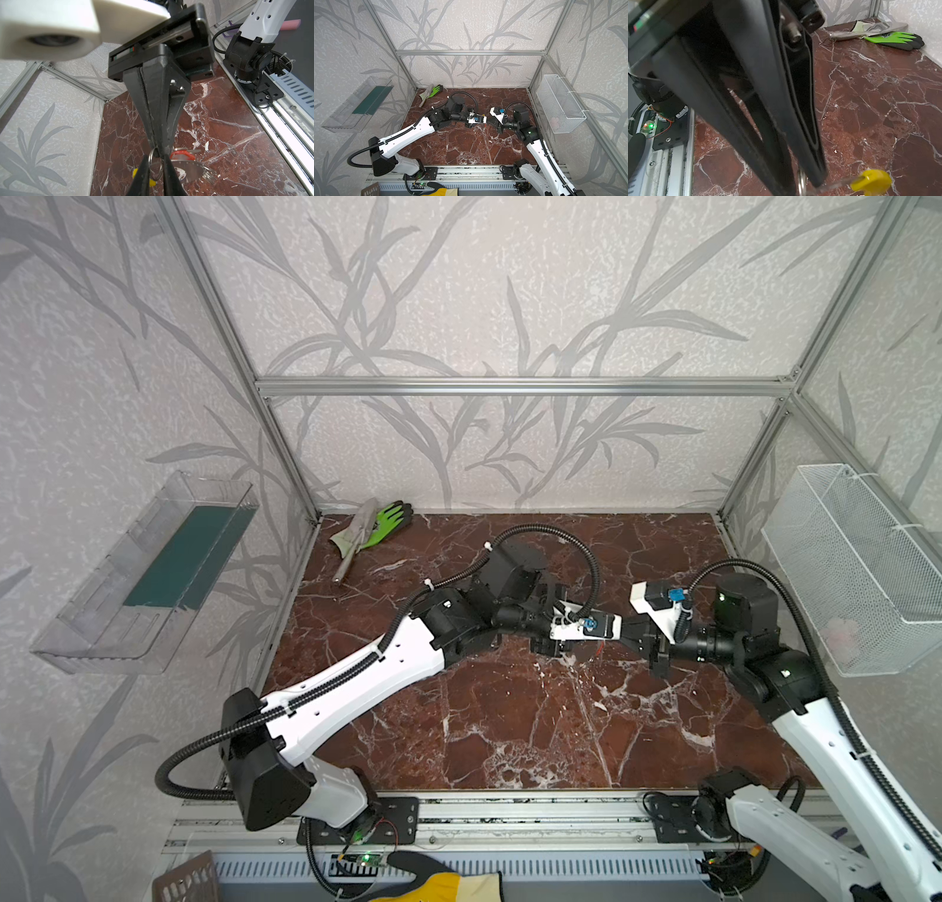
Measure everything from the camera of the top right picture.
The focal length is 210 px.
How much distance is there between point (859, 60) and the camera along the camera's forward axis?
2.113ft

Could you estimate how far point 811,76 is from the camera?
11.6cm

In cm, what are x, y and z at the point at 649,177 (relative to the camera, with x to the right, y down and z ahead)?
(-26.5, 14.6, 44.2)

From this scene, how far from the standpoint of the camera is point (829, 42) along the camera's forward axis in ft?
2.385

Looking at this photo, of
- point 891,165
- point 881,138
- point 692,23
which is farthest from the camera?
point 881,138

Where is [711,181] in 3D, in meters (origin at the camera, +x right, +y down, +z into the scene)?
(-0.140, 0.150, 0.428)

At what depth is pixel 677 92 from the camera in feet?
0.302

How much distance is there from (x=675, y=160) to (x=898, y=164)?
0.462 metres

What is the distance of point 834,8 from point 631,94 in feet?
2.425

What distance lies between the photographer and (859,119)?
49.2 cm

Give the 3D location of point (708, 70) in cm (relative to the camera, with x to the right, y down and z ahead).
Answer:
(-3.2, -1.1, 9.1)

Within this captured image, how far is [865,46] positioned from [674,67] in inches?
27.69

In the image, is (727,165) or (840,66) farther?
(840,66)

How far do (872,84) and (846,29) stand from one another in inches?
11.79

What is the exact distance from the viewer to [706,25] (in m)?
0.092

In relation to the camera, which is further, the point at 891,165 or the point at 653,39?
the point at 891,165

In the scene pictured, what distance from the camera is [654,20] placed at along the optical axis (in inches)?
3.70

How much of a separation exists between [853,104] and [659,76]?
492mm

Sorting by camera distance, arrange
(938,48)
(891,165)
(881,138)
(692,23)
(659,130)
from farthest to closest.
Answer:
(938,48) > (659,130) > (881,138) > (891,165) > (692,23)

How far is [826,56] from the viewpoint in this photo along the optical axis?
671mm

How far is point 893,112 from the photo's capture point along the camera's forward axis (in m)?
0.496

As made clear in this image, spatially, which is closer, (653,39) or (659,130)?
(653,39)

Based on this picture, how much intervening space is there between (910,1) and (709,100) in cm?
82.6
